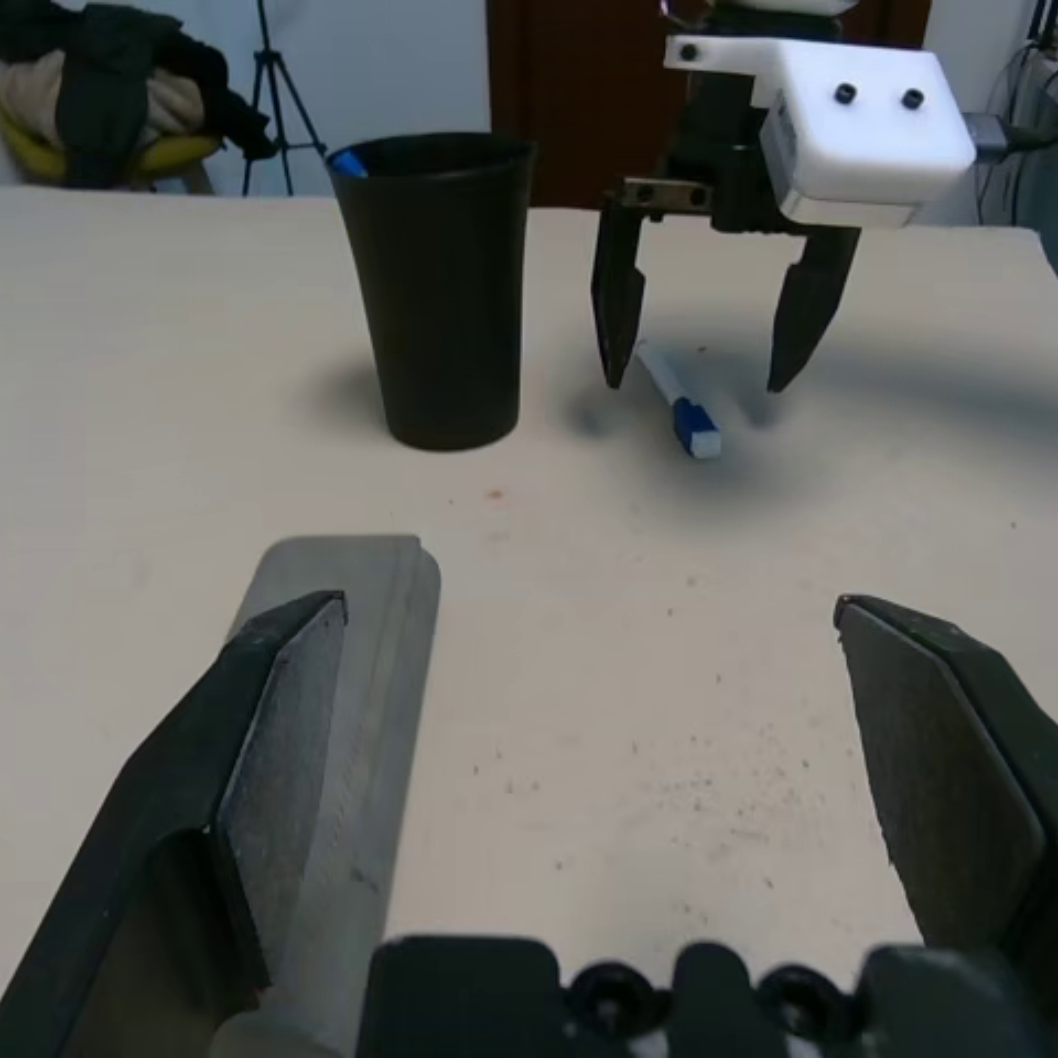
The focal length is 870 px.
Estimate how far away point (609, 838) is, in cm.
20.9
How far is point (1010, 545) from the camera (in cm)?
29.5
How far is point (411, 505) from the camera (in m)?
0.34
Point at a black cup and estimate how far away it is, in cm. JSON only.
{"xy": [433, 208], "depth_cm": 30.2}
